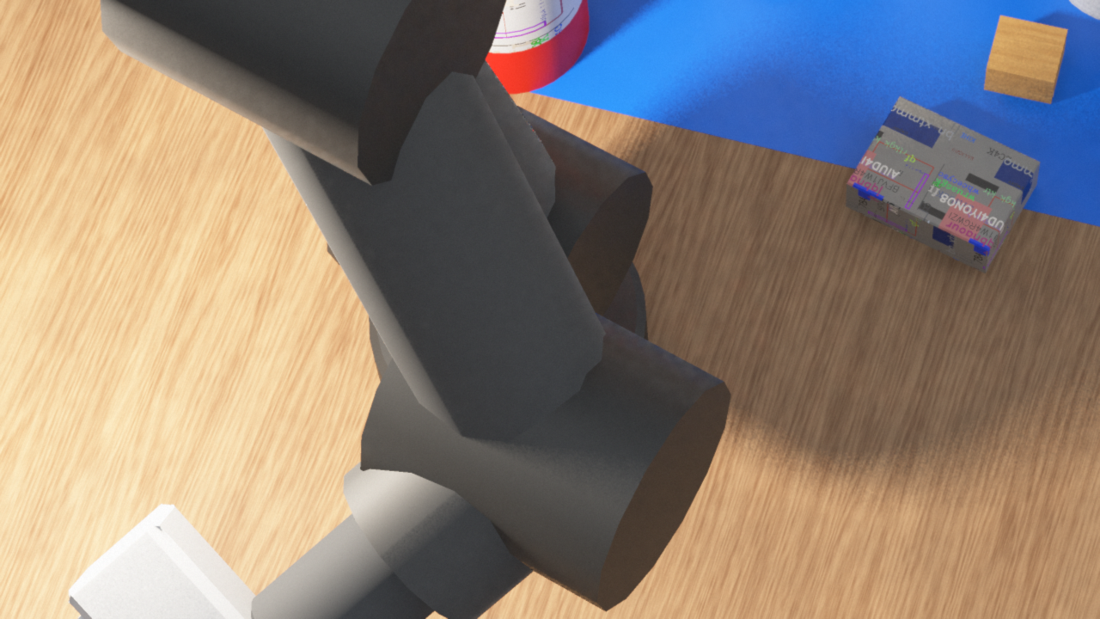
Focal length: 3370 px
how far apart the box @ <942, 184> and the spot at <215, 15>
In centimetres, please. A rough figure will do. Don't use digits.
fifty-three centimetres

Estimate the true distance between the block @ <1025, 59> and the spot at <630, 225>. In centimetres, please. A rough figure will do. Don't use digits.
twenty-five centimetres

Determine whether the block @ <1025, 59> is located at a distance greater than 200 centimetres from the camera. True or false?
false

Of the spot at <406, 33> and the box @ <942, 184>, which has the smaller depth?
the spot at <406, 33>

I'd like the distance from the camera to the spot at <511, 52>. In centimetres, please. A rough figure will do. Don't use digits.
one hundred fifty-seven centimetres

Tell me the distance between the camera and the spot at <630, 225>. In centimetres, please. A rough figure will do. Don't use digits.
one hundred forty-four centimetres

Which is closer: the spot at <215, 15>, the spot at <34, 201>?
the spot at <215, 15>

